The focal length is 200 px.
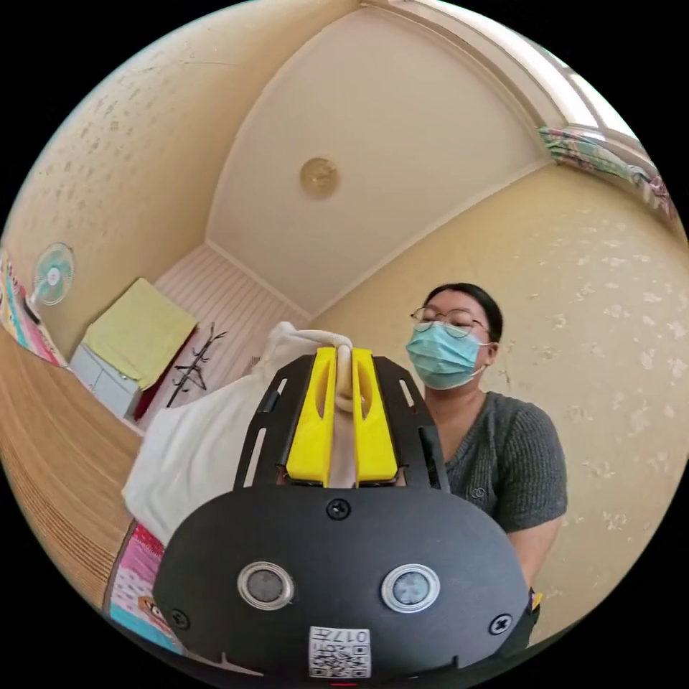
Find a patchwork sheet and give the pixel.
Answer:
(136,574)

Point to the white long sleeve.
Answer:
(194, 452)

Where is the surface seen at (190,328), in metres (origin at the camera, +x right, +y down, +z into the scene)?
(-2.160, -0.314, 2.299)

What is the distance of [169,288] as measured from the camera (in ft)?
7.829

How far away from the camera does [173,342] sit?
208.2 cm

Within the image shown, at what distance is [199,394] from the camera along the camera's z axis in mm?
2301

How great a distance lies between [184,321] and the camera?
2.245 meters

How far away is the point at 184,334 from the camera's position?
2224mm

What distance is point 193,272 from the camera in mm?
2735

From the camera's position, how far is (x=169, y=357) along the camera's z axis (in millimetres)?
1993

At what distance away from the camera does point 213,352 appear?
8.614 ft
